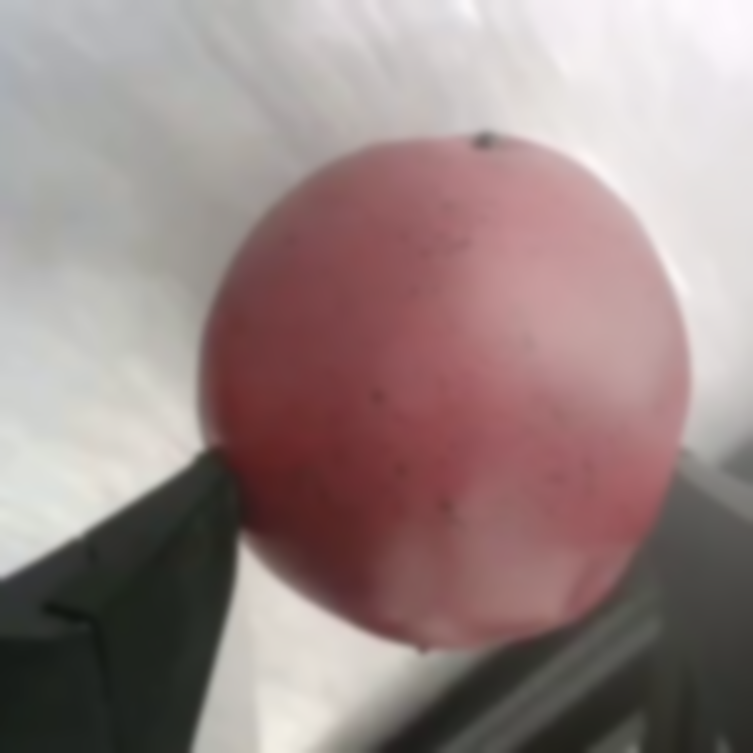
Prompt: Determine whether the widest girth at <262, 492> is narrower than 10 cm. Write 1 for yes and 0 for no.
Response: 1

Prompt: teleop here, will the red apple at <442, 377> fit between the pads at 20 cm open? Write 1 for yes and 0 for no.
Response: 1

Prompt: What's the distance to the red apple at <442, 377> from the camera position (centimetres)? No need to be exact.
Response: 8 cm

